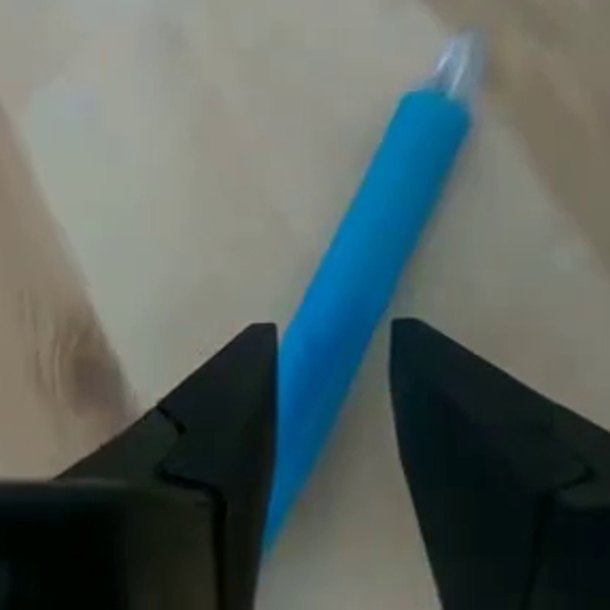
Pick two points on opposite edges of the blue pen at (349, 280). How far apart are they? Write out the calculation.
Physical size: about 1.3 cm
Endpoints: (320, 267), (387, 299)
Apparent size = sqrt((387 - 320)^2 + (299 - 267)^2) = 74 px
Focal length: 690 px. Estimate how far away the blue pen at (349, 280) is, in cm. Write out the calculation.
Distance from the camera = focal length * physical size / apparent size = 690 * 1.3 / 74 = 12.1 cm
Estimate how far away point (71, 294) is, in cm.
14.4
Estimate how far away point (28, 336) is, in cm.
14.6
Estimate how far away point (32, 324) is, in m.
0.146
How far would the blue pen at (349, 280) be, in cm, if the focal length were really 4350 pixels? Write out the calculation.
Distance from the camera = focal length * physical size / apparent size = 4350 * 1.3 / 74 = 76.4 cm
